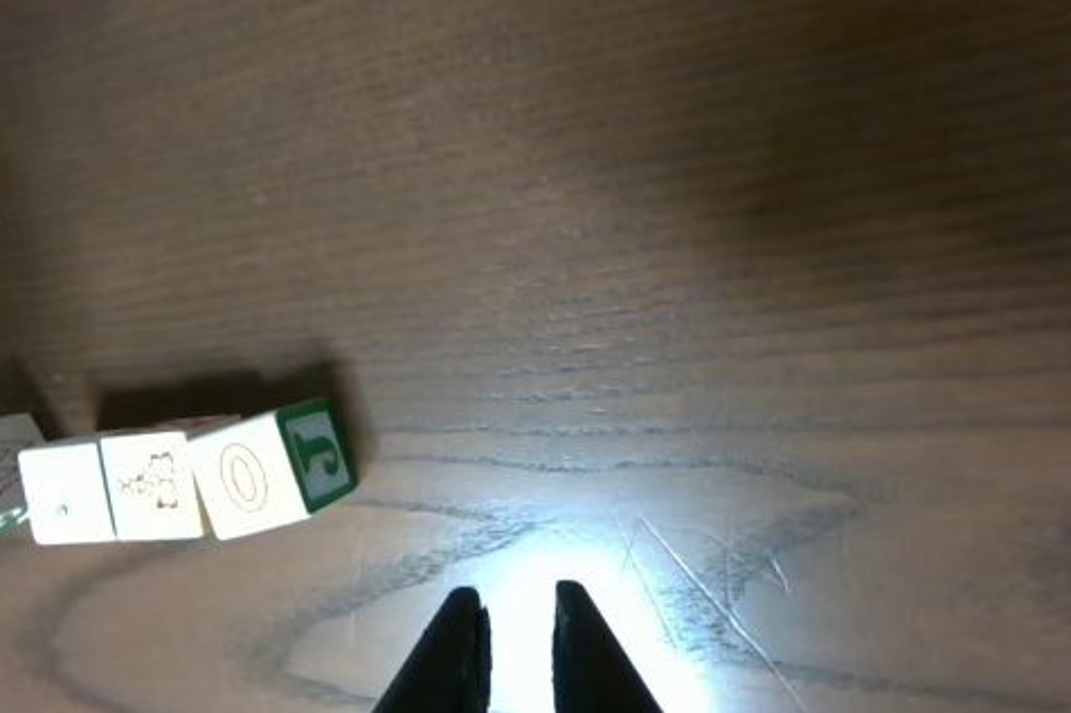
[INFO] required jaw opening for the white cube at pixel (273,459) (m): 0.041
